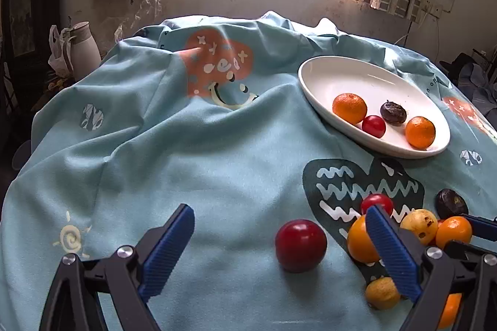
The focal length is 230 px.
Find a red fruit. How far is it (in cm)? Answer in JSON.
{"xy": [300, 242], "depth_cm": 14.0}
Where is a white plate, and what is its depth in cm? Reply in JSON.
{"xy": [325, 77], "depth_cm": 36.5}
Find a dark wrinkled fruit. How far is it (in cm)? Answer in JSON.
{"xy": [392, 112], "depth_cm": 29.7}
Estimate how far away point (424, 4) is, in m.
0.897
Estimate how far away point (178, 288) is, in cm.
12.3
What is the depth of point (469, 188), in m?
0.231
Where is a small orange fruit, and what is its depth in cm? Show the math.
Location: (349, 107)
Opposite edges: (335, 97), (365, 116)
Apparent size = sqrt((365 - 335)^2 + (116 - 97)^2) = 36 px
Physical size ≈ 4.4 cm
Depth = focal length * physical size / apparent size = 230 * 4.4 / 36 = 28.1 cm
